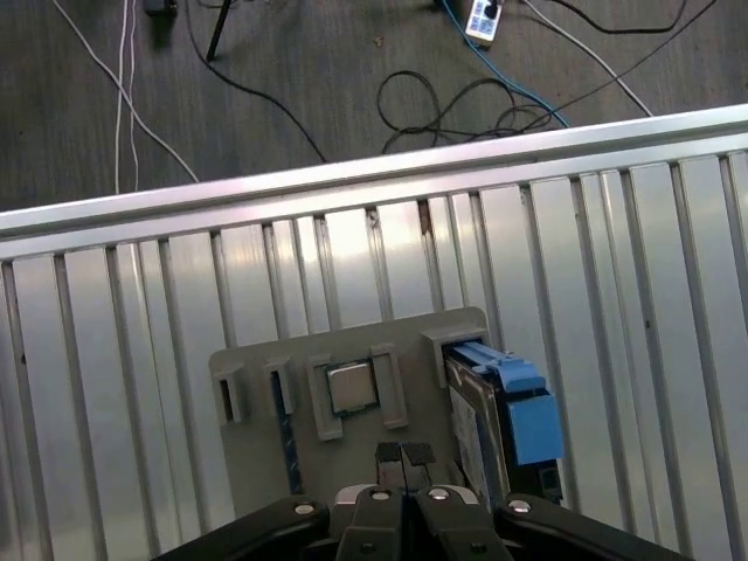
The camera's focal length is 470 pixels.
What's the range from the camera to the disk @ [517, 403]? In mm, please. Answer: 192
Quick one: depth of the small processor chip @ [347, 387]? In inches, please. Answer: 13
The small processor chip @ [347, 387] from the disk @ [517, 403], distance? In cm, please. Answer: 16
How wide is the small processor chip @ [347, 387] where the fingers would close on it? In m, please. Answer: 0.03
